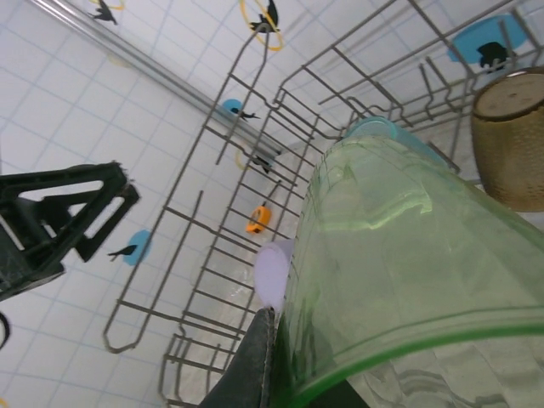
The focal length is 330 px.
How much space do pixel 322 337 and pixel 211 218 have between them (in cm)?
77.7

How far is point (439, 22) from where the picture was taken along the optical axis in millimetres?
404

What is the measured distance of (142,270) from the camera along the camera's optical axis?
29.36 inches

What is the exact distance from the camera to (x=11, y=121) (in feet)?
2.102

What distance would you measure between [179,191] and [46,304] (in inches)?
13.89

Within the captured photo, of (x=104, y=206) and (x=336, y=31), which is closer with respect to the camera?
(x=104, y=206)

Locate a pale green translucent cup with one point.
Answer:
(408, 254)

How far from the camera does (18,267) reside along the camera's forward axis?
183mm

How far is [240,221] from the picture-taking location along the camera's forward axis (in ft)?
2.818

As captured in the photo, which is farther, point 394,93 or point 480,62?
point 394,93

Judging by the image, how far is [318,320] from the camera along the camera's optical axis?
7.7 cm

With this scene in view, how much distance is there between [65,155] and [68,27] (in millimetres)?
269

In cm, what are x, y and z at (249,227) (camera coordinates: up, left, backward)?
(-5.0, 5.7, -73.5)

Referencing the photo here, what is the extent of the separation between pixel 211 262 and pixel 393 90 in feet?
1.771

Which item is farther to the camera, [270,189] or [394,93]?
[270,189]

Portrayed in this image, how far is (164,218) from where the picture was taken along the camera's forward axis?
30.57 inches

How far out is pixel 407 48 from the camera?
0.456 meters

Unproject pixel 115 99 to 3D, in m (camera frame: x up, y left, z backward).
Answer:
(0.234, 0.355, -0.732)
